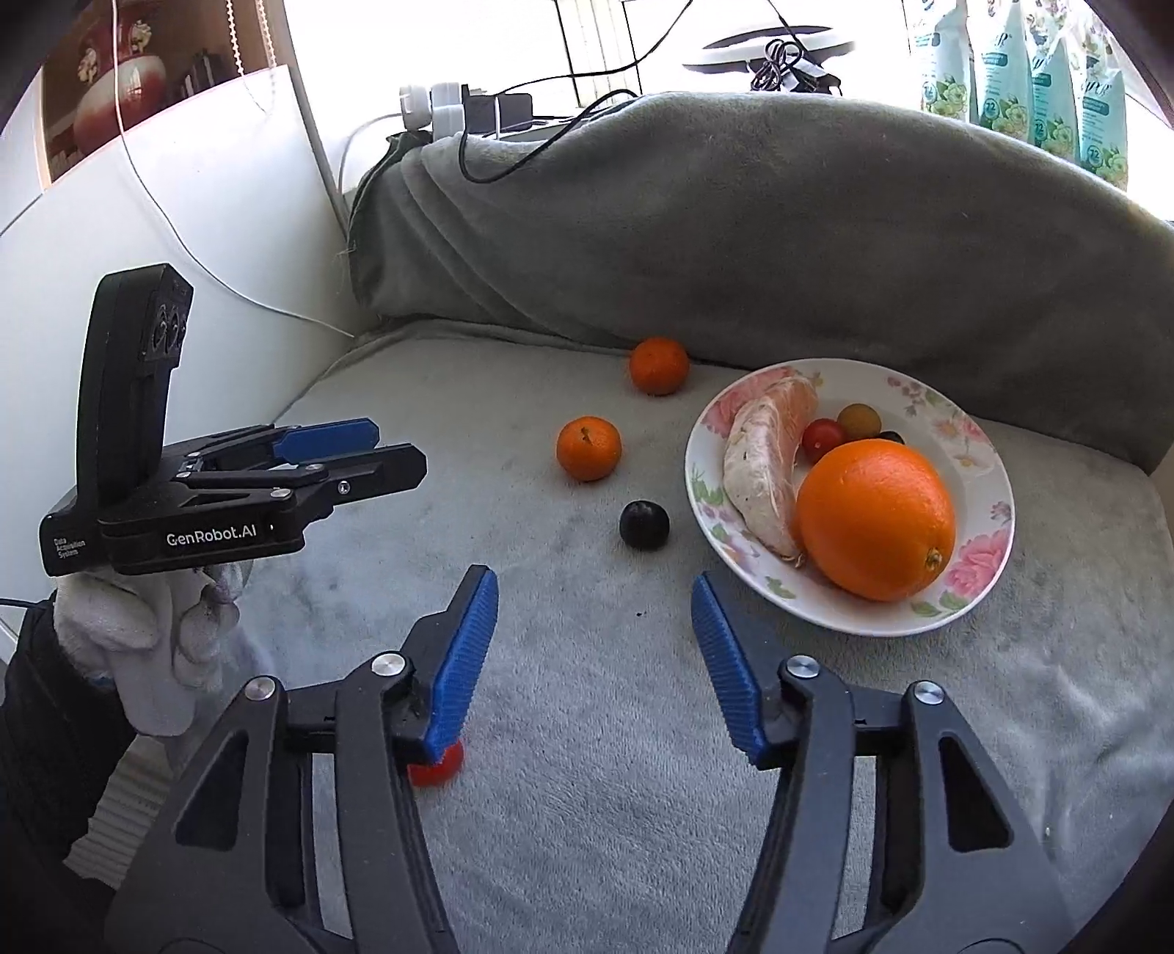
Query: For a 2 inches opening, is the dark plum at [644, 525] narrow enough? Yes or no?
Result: yes
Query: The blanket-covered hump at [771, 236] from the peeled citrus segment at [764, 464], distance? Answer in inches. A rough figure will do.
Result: 6 inches
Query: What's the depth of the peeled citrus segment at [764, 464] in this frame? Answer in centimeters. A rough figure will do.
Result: 19 centimeters
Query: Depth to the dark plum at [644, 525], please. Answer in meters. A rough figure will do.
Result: 0.21 meters
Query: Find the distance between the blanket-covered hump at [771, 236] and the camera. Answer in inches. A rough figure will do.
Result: 9 inches
